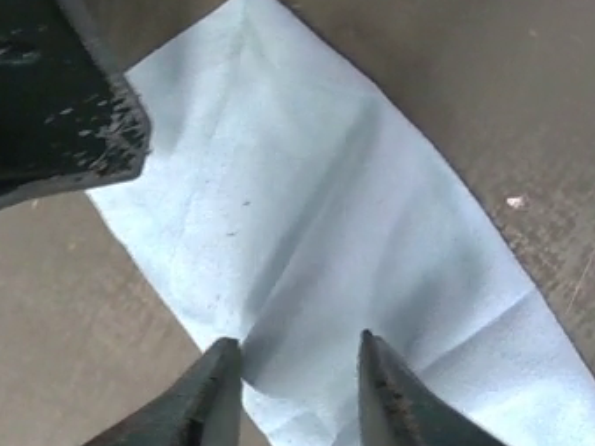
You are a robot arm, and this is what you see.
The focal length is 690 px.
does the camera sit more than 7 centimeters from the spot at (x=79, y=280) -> Yes.
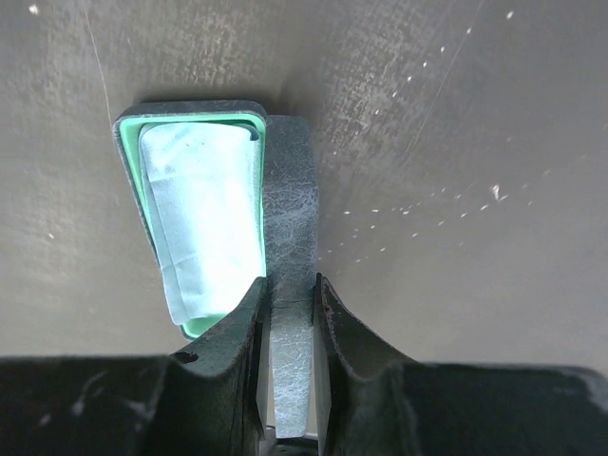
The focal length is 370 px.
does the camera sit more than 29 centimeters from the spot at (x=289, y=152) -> No.
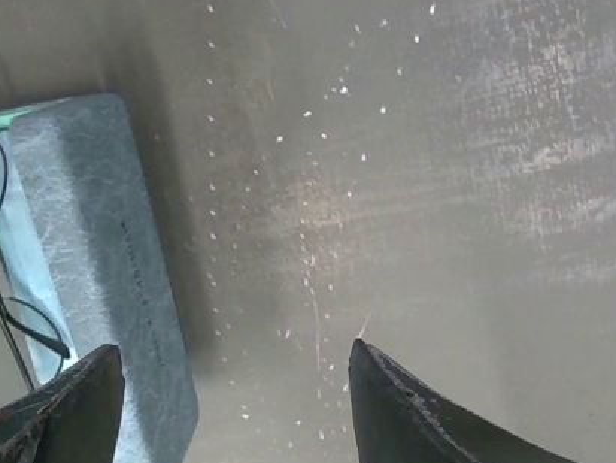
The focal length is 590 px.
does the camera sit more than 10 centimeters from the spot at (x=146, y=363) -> Yes.
